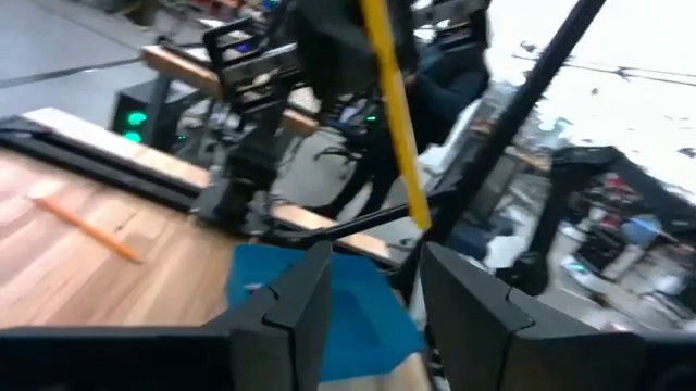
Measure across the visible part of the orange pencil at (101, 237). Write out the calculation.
Physical size ≈ 17.3 cm
Opposite edges: (35, 197), (140, 260)
Size in pixels = √((140 - 35)² + (260 - 197)²) = 122 px
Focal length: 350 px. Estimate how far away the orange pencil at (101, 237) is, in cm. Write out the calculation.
Depth = focal length · physical size / size in pixels = 350 · 17.3 / 122 = 49.6 cm
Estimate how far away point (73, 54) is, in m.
3.01
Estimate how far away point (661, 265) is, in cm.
348.9
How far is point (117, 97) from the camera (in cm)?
175.1
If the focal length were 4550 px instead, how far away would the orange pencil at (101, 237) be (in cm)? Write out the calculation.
Depth = focal length · physical size / size in pixels = 4550 · 17.3 / 122 = 645.2 cm
